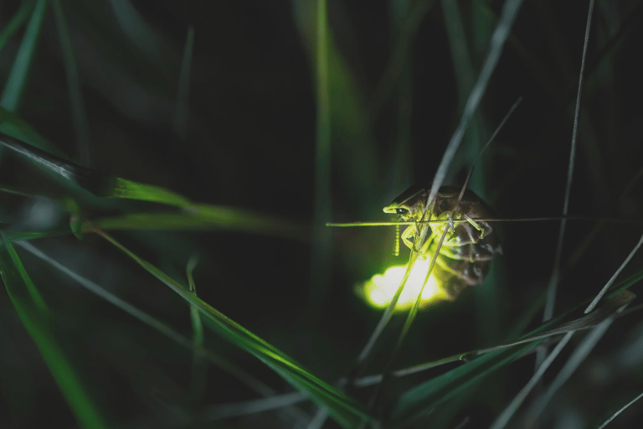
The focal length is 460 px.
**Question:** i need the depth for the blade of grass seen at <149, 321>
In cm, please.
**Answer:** Approx. 5.5 centimetres.

